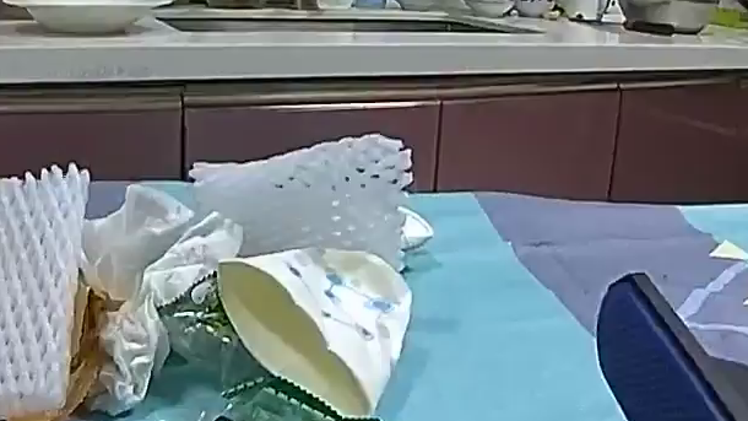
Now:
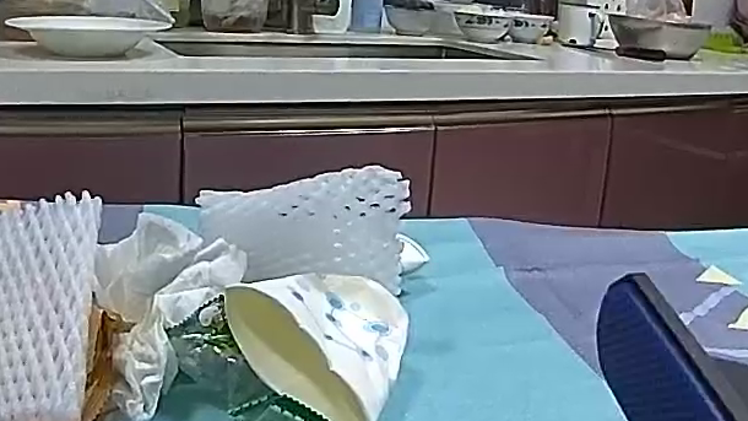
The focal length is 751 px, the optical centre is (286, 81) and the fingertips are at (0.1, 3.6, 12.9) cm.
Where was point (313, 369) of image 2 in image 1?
[310, 349]
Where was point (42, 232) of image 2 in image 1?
[27, 207]
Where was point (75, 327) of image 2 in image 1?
[60, 305]
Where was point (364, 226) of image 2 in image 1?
[364, 198]
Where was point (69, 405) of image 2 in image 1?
[52, 388]
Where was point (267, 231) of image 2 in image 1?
[263, 204]
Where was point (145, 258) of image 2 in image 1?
[133, 232]
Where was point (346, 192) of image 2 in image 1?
[345, 162]
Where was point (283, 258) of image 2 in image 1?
[280, 232]
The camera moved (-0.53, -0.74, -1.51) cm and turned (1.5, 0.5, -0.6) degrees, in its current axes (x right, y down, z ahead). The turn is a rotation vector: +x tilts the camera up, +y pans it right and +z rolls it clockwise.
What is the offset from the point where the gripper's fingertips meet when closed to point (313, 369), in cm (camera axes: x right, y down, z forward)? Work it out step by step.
Match in image 1: (310, 349)
Lens distortion: large, but it has little effect on this depth
With the camera's turn undone = (310, 349) rotated by (-1.5, -0.5, 0.6) degrees = (301, 372)
Parallax in x = 301 - 313 = -12 px
Pixels from centre = 301 - 286 = 15 px
Depth = (focal length * move right - pixels from centre * move ahead) / parallax = (751 * (-0.53) - 15 * (-1.51)) / (-12) = (-398.03 - (-22.65)) / (-12) = -375.38 / (-12) = 31.3 cm
Right of the camera ≈ 1.1 cm
Down from the camera ≈ 12.6 cm
From the fingertips = (right, down, depth) - fingertips = (1.1, 12.6, 31.3) - (0.1, 3.6, 12.9) = (1.0, 9.0, 18.4) cm
If I closed now, would that point be between the fingertips? no
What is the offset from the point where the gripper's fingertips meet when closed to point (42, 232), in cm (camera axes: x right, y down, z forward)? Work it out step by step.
Match in image 1: (27, 207)
Lens distortion: large, but it has little effect on this depth
With the camera's turn undone = (27, 207) rotated by (-1.5, -0.5, 0.6) degrees = (17, 225)
Parallax in x = 17 - 42 = -25 px
Pixels from centre = 17 - 286 = -269 px
Depth = (focal length * move right - pixels from centre * move ahead) / parallax = (751 * (-0.53) - (-269) * (-1.51)) / (-25) = (-398.03 - 406.19) / (-25) = -804.22 / (-25) = 32.2 cm
Right of the camera ≈ -11.0 cm
Down from the camera ≈ 6.8 cm
From the fingertips = (right, down, depth) - fingertips = (-11.0, 6.8, 32.2) - (0.1, 3.6, 12.9) = (-11.1, 3.2, 19.3) cm
If I closed now, would that point be between the fingertips? no
